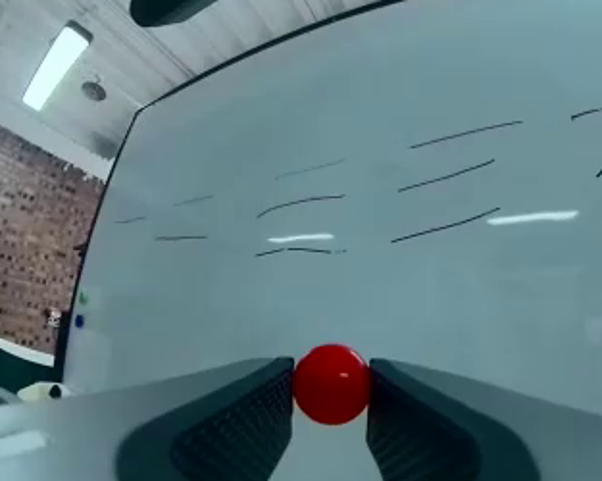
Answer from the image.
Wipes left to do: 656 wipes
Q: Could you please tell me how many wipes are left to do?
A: There are 656 wipes left to do.
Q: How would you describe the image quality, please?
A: Slightly blurry, with a cool tint and some glare.
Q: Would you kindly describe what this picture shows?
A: A gripper holds a round, shiny red object in front of a large whiteboard with short dark lines on it, with a brick wall and a ceiling light off to the left.
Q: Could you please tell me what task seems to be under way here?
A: The gripper seems to be holding a round red object near a whiteboard, perhaps to wipe or mark it.
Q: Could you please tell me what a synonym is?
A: A synonym is a word that means the same, or nearly the same, as another word.
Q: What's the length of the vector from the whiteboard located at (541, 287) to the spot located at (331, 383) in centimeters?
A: 18.4
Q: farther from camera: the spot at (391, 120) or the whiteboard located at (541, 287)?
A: spot at (391, 120)
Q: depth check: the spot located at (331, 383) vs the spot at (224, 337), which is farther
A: spot at (224, 337)
